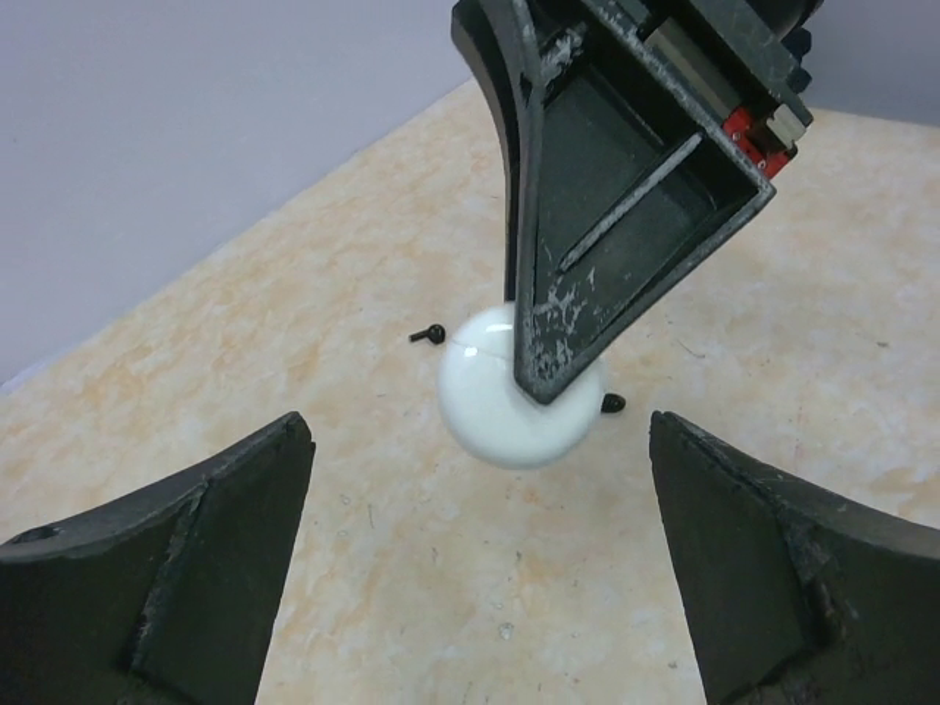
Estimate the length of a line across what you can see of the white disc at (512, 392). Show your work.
Actual span ~ 4.6 cm
Endpoints: (446, 350), (582, 438)
Span in the image = sqrt((582 - 446)**2 + (438 - 350)**2) = 162 px
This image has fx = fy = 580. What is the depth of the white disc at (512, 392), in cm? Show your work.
Distance = focal length * actual span / span in the image = 580 * 4.6 / 162 = 16.5 cm
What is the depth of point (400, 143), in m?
0.74
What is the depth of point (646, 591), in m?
0.32
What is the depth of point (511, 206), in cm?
17.8
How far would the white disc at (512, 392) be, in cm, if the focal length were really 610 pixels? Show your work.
Distance = focal length * actual span / span in the image = 610 * 4.6 / 162 = 17.3 cm
